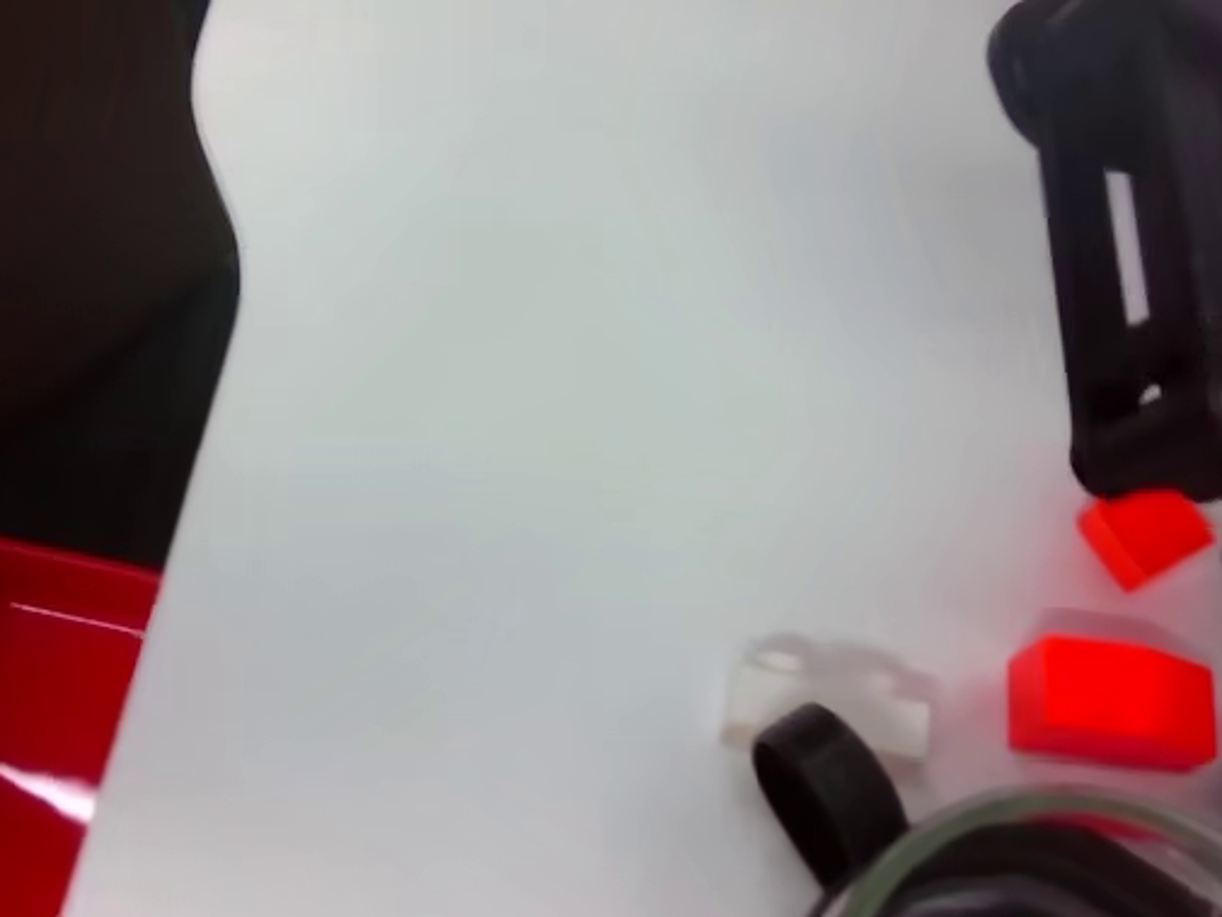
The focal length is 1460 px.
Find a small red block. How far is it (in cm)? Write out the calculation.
Pixel: (1111, 702)
Opposite edges: (1106, 762), (1121, 642)
Size in the image = sqrt((1121 - 1106)^2 + (762 - 642)^2) = 121 px
True size: about 2.1 cm
Distance from the camera = focal length * true size / size in the image = 1460 * 2.1 / 121 = 25.3 cm
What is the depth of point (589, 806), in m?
0.250
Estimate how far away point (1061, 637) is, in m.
0.245
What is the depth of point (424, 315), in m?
0.287
